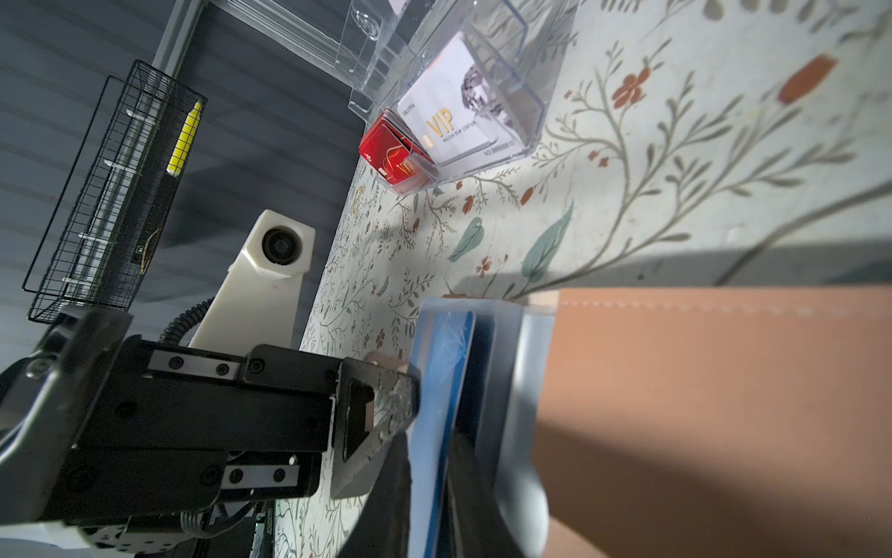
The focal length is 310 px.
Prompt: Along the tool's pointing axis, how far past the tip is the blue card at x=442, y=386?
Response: Approx. 21 millimeters

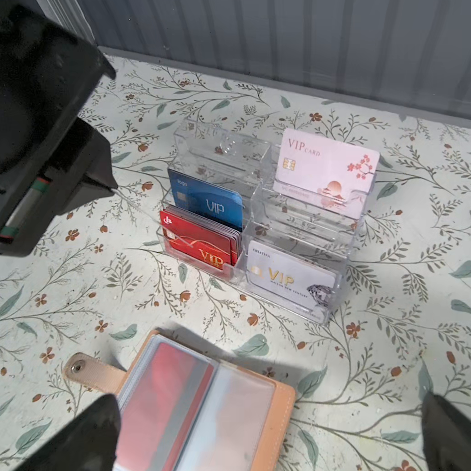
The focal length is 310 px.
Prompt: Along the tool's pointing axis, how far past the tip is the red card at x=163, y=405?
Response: Approx. 105 millimeters

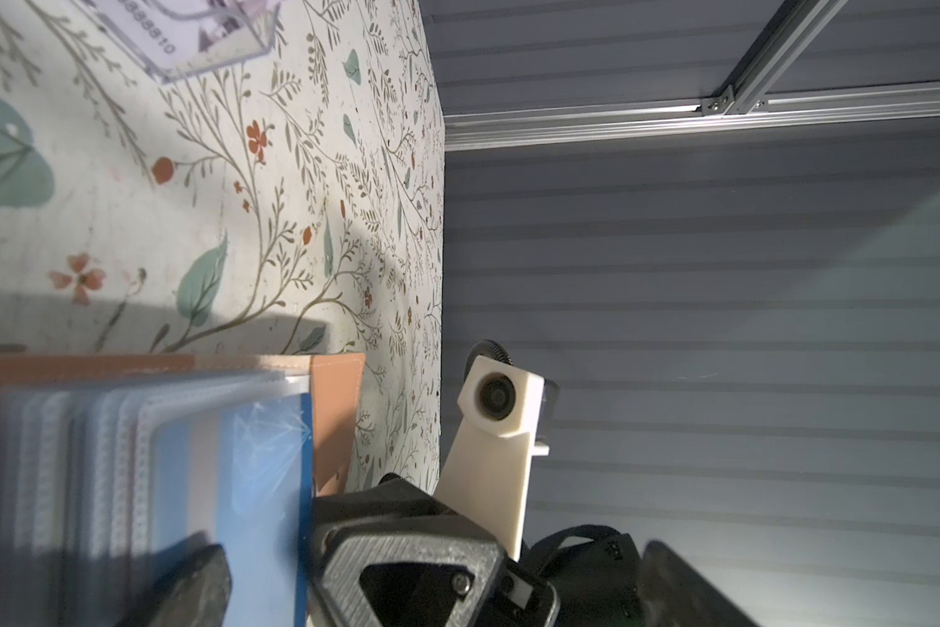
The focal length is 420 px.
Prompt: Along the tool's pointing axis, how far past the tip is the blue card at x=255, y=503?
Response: Approx. 19 millimeters

